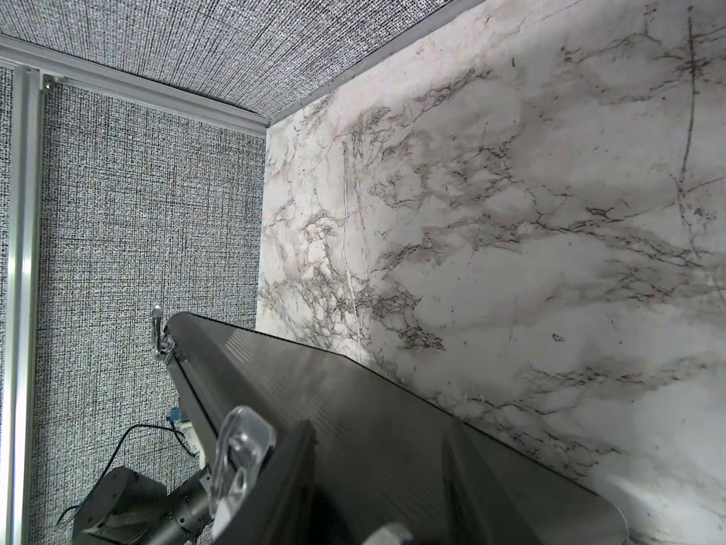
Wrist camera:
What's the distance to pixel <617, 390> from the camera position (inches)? It's 8.5 in away.
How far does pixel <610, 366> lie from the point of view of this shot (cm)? It's 21.9 cm away.
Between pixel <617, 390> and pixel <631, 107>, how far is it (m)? My estimate is 0.181 m.
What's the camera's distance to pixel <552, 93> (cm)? 25.0 cm, roughly.
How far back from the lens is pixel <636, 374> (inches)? It's 8.1 in away.
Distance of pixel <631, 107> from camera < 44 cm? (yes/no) Yes.
